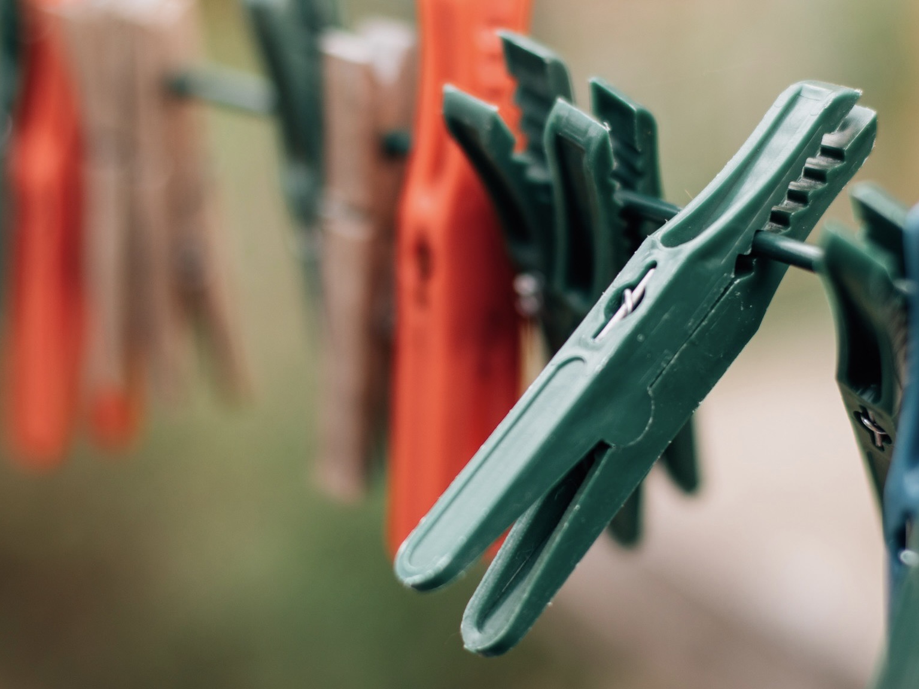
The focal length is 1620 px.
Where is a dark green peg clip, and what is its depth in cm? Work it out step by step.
Position in the image: (635, 372)
Edge pixels: (463, 642), (851, 92)
Apparent size = √((851 - 463)² + (642 - 92)²) = 673 px
True size ≈ 7.7 cm
Depth = focal length × true size / apparent size = 1620 × 7.7 / 673 = 18.5 cm
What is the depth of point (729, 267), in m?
0.187
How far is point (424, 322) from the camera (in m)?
0.251
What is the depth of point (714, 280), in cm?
18.6
